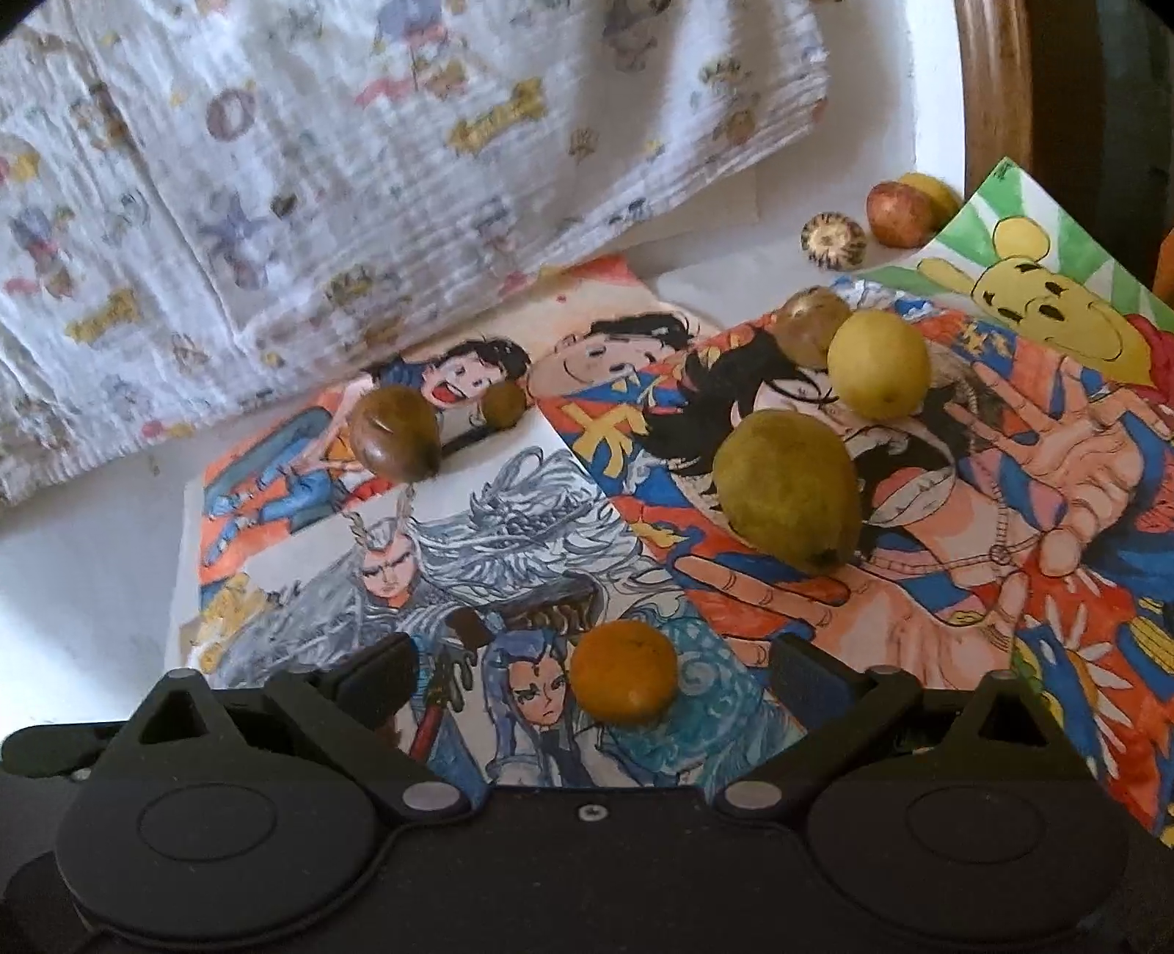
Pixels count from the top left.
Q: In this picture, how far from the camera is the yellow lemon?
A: Estimated at 23.1 centimeters.
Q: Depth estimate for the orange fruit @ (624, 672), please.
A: Looks like 17.2 centimeters.
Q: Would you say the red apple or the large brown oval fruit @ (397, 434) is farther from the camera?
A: The red apple sits farther back.
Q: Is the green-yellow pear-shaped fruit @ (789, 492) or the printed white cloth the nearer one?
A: The green-yellow pear-shaped fruit is closer.
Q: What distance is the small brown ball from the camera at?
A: The small brown ball sits about 30.5 centimeters away.
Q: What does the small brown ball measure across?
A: Probably around 2.8 centimeters.
